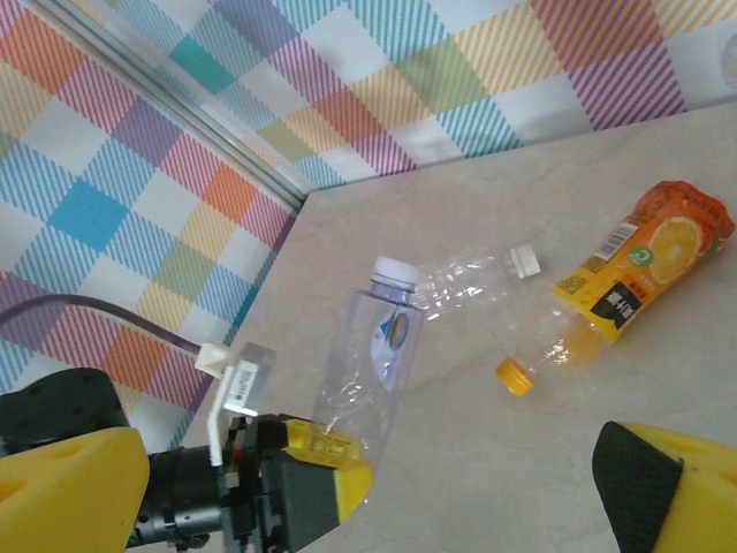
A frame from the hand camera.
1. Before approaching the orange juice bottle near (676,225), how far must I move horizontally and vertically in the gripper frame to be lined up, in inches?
right: 8.8 in and down: 1.4 in
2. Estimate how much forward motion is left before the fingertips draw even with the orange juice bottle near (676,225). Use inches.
9.4 in
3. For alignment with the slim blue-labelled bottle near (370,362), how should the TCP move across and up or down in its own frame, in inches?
right: 0.1 in and down: 4.5 in
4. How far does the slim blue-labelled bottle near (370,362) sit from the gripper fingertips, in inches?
8.5 in
